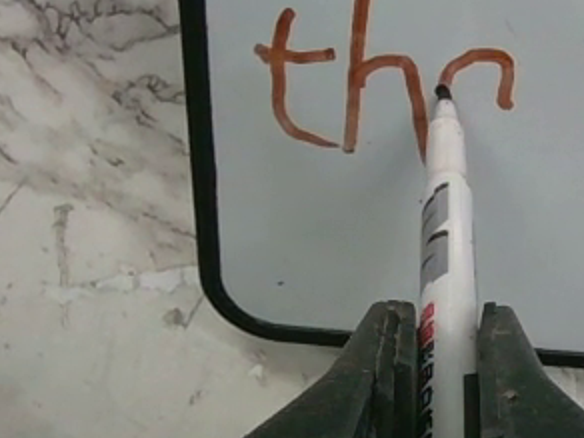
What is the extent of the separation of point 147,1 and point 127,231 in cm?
8.2

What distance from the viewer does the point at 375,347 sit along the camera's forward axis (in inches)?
4.65

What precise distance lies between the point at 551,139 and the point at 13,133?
180 mm

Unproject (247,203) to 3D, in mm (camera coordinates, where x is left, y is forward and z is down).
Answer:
(10, 221, -4)

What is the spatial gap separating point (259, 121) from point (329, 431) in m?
0.125

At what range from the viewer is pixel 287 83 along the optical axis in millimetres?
200

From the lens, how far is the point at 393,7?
185 mm

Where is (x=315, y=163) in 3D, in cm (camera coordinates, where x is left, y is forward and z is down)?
(-0.6, 21.1, -1.3)

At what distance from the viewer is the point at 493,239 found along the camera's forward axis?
0.701 feet

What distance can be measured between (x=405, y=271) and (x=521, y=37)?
0.072m

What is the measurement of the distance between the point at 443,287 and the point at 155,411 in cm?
14.4

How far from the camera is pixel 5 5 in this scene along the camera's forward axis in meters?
0.316

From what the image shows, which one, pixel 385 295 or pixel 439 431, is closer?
pixel 439 431

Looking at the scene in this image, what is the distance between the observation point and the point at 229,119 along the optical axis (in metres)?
0.209

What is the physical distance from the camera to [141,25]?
0.309 metres

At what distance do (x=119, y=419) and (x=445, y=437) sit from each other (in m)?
0.165

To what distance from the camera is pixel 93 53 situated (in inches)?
12.08

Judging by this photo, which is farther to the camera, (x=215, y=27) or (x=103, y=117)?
(x=103, y=117)

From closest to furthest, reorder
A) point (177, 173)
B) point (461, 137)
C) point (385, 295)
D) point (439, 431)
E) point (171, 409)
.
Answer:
point (439, 431) < point (461, 137) < point (385, 295) < point (171, 409) < point (177, 173)

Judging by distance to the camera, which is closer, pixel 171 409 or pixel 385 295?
pixel 385 295

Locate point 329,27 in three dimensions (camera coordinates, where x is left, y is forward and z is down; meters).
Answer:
(-0.009, 0.191, -0.042)

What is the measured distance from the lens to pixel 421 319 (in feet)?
0.480

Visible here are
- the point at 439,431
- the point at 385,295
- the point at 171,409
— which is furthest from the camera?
the point at 171,409
